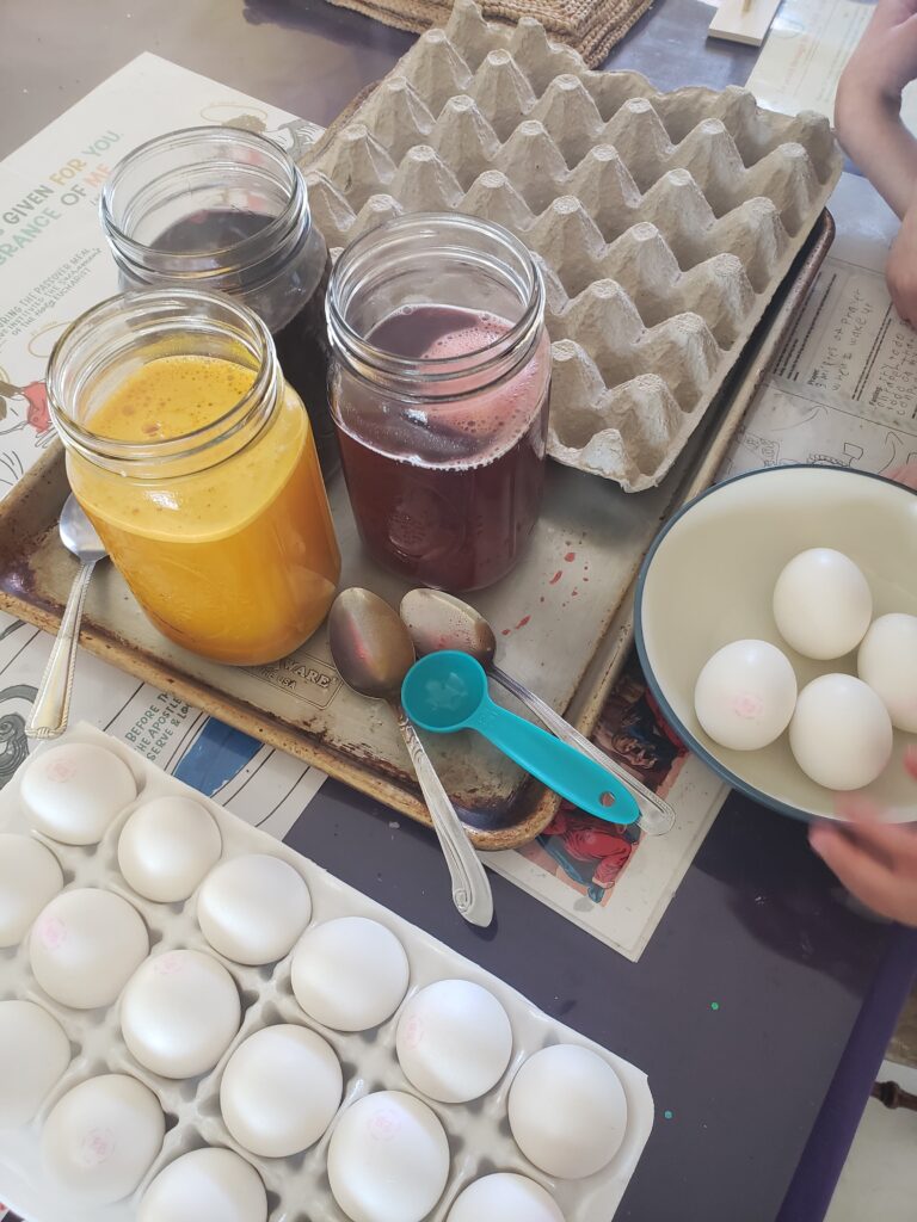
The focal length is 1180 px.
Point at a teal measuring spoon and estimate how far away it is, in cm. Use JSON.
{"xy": [516, 736], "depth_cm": 47.3}
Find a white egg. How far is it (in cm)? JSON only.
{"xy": [180, 1013], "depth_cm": 42.3}
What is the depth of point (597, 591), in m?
0.535
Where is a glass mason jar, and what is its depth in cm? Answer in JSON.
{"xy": [198, 469], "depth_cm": 42.7}
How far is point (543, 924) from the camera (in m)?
0.483
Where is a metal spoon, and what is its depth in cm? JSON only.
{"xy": [382, 679], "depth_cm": 49.6}
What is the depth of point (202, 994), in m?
0.428
